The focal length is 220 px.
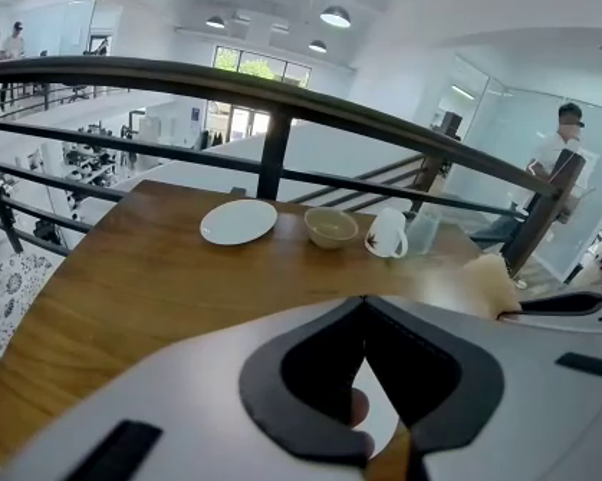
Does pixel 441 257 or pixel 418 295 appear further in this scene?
pixel 441 257

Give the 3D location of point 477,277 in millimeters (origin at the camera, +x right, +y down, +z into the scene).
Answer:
(156, 42, 158)

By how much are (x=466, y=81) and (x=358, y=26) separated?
8.050 ft

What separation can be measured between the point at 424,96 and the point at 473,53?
1.063 meters

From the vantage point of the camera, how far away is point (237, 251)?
40.2 cm

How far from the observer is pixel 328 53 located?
359.7 centimetres

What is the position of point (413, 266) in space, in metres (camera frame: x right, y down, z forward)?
(0.249, 0.067, 0.453)

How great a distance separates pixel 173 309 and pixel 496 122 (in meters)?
4.374

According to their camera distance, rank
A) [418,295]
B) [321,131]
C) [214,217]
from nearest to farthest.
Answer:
1. [418,295]
2. [214,217]
3. [321,131]

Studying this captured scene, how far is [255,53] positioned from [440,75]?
147.00 inches

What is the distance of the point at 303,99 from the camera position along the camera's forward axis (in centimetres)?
44.1

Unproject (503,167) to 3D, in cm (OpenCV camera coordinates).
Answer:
(79.6, -26.5, 58.6)

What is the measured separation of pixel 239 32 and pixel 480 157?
502.0 centimetres

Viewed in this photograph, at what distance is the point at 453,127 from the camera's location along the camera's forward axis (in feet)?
5.289

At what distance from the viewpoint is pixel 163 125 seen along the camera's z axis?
153.56 inches

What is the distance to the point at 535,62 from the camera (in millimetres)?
1225

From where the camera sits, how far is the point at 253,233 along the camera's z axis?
43.2 centimetres

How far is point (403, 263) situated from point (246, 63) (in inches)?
203.60

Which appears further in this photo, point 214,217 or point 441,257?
point 441,257

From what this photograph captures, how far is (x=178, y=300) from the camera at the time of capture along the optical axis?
306mm

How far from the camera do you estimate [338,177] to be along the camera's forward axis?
614 mm

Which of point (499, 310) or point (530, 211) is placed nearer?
point (499, 310)

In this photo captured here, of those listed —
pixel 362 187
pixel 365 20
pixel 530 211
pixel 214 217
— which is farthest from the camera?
pixel 365 20
